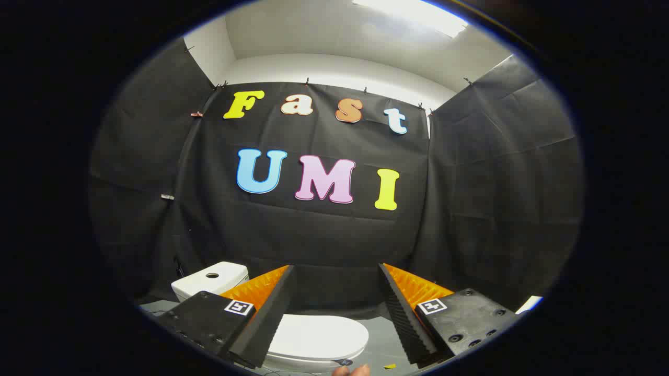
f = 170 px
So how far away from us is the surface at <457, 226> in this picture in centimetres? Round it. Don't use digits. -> eighty-one centimetres
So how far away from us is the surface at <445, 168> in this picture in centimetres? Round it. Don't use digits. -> one hundred one centimetres
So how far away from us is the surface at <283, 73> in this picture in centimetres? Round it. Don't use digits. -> one hundred sixteen centimetres
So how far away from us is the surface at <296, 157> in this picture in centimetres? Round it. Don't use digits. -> one hundred one centimetres
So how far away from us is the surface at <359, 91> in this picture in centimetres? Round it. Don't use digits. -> one hundred twenty-one centimetres
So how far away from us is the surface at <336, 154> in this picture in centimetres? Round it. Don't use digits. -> one hundred seven centimetres
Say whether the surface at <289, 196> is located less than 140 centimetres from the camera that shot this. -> yes
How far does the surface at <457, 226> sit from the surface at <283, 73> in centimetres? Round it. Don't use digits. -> two hundred centimetres
